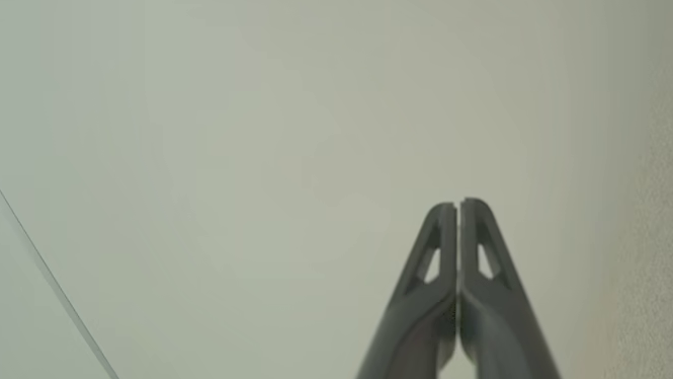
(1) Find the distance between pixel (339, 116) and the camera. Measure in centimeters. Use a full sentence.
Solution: Along the camera's viewing axis, pixel (339, 116) is 75.5 cm out.
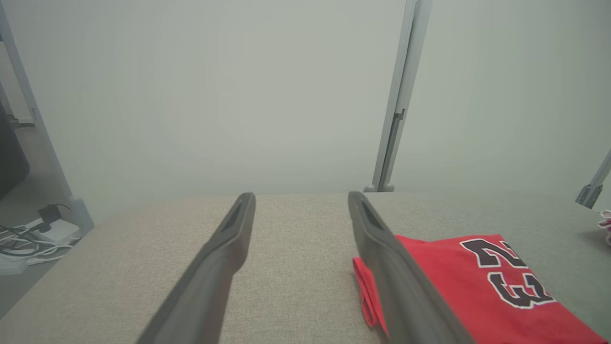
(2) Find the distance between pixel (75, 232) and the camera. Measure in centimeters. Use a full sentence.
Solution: Along the camera's viewing axis, pixel (75, 232) is 92.9 cm out.
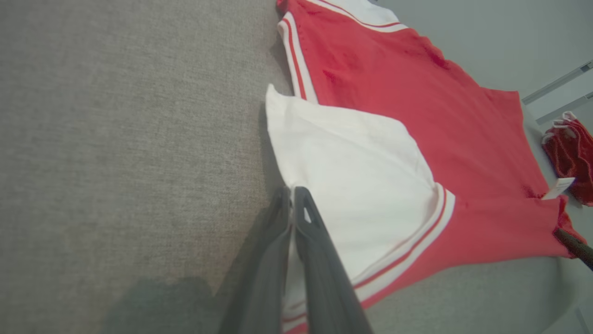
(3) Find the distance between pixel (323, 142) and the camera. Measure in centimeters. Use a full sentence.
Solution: Along the camera's viewing axis, pixel (323, 142) is 13.8 cm out.
